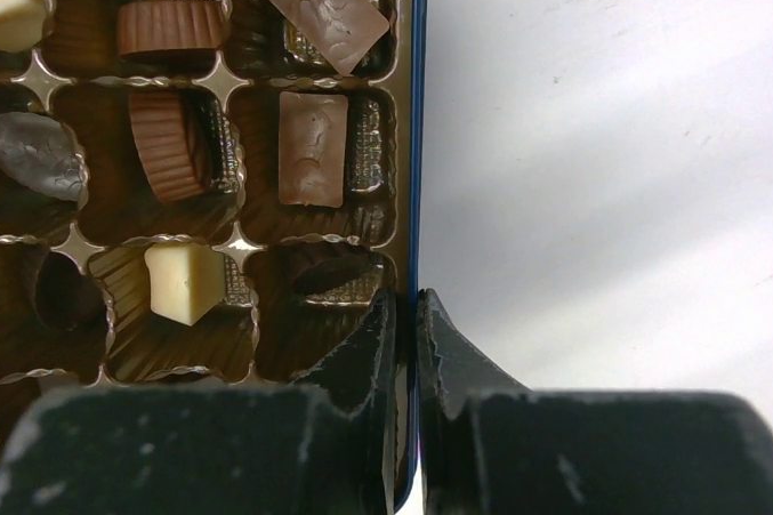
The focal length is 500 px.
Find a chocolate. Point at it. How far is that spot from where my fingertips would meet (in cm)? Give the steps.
Where the fingertips would meet: at (407, 298), depth ≈ 15.0 cm
Chocolate: at (313, 127), depth ≈ 15.8 cm
Forward = object depth − fingertip depth = 15.8 − 15.0 = 0.8 cm
Right of the fingertips ≈ -3.0 cm
Down from the fingertips ≈ -5.4 cm
Distance = √(forward² + right² + down²) = √(0.8² + (-3.0)² + (-5.4)²) = 6.2 cm
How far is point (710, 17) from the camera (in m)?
0.206
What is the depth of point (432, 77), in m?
0.193
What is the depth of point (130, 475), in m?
0.031
